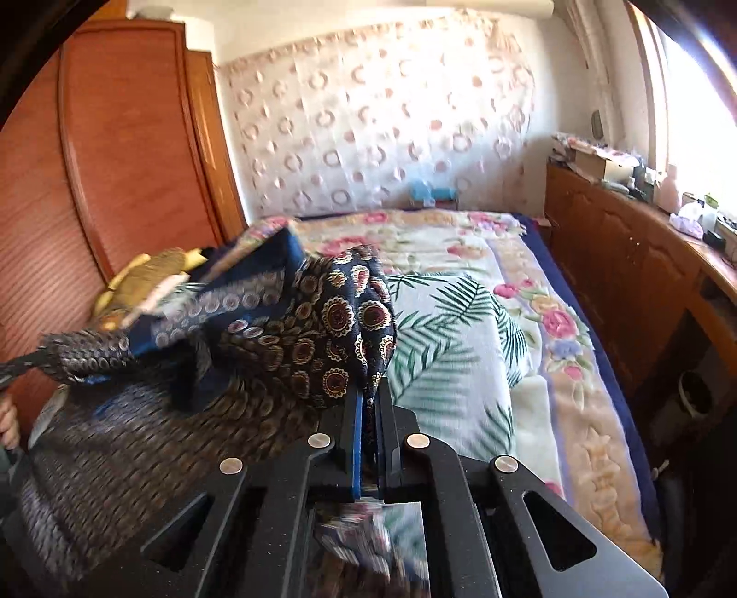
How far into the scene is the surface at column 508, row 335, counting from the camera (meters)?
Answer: 0.358m.
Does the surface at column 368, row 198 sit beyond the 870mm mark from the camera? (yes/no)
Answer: Yes.
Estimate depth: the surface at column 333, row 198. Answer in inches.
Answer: 77.8in.
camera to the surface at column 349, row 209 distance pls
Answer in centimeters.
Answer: 200.7cm.
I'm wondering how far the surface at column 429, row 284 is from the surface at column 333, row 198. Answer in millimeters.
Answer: 1875mm.
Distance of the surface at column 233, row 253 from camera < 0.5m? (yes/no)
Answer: No.
